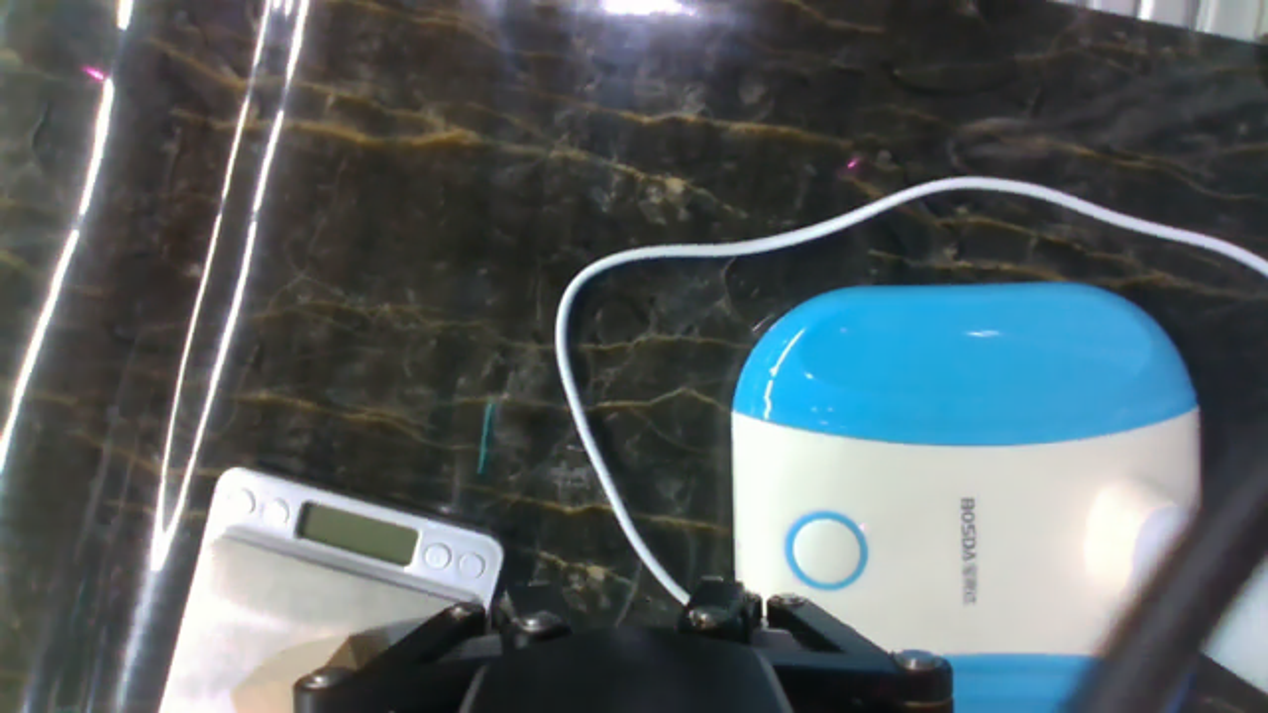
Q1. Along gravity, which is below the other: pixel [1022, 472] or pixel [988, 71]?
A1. pixel [988, 71]

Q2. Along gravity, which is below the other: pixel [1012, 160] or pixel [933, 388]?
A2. pixel [1012, 160]

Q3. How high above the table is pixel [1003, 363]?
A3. approx. 2.8 centimetres

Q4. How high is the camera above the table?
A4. approx. 32.4 centimetres

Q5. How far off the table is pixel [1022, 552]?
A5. approx. 3.5 centimetres

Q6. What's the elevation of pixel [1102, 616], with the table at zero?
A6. approx. 3.5 centimetres

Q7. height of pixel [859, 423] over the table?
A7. approx. 2.7 centimetres

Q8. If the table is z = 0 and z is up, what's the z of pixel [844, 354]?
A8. approx. 2.2 centimetres

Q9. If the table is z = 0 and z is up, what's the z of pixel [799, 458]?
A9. approx. 2.4 centimetres

